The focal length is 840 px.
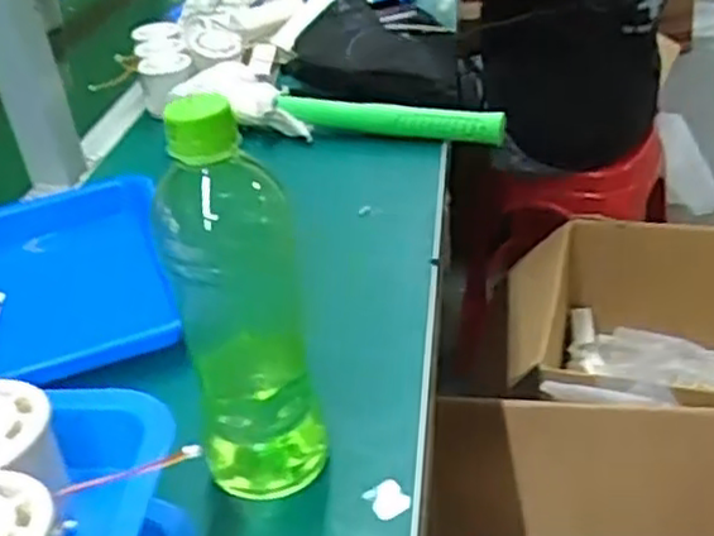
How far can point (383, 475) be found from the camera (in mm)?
464

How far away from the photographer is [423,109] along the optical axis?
804mm

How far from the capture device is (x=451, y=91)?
880 mm

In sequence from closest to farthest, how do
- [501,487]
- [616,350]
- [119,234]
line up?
[119,234], [501,487], [616,350]

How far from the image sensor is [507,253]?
159.9 centimetres

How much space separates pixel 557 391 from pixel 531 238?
600 mm

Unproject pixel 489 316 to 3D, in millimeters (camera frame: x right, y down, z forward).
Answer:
(217, 79, 1375)

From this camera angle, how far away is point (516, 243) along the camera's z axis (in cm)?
155.5

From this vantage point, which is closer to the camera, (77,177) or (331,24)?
(77,177)

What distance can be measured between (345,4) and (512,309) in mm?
591

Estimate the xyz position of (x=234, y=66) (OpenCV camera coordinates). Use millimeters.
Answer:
(-126, -207, 865)

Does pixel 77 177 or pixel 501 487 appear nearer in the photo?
pixel 77 177

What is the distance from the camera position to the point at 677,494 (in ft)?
2.984

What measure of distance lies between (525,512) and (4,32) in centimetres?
71.5

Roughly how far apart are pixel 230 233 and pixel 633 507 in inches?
27.46

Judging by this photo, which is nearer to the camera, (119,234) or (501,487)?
(119,234)

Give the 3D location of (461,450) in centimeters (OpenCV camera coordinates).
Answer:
(11.5, 20.1, 92.6)

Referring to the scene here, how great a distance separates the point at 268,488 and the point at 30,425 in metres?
0.140

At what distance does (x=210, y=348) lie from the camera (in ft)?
1.425

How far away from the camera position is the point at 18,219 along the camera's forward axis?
0.720 meters

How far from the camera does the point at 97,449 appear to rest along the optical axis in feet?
1.282

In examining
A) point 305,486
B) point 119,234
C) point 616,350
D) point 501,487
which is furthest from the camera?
point 616,350

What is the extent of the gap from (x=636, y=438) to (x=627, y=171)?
579mm
